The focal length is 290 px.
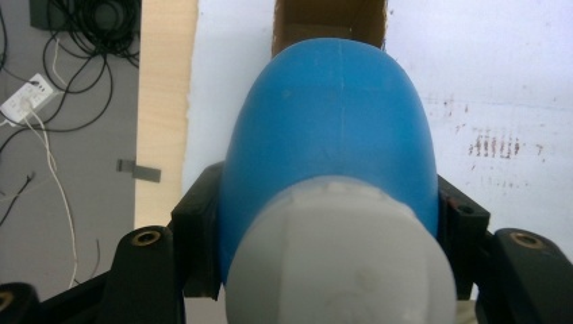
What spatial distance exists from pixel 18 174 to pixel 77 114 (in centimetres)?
36.7

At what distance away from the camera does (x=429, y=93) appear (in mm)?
424

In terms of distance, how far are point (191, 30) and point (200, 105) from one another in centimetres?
11.2

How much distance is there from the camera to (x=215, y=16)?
42.1 centimetres

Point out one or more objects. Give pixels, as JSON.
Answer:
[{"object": "blue bottle", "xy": [331, 122]}]

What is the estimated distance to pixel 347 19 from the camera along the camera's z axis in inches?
14.61

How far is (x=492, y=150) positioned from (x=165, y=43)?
1.669ft

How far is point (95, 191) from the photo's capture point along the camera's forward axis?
1.19m

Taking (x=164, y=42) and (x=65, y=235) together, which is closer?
(x=164, y=42)

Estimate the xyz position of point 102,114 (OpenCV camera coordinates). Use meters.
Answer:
(-0.729, -0.193, 1.152)

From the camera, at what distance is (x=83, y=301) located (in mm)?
65

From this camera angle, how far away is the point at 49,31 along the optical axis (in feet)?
3.66

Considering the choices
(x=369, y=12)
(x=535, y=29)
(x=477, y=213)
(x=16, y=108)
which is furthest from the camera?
(x=16, y=108)

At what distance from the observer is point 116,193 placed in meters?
1.19

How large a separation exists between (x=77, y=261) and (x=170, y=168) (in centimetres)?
112.0

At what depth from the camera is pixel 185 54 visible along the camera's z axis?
0.44 metres

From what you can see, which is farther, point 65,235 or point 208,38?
point 65,235

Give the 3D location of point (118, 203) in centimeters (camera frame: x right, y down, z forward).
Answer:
(-68.7, 16.5, 119.0)
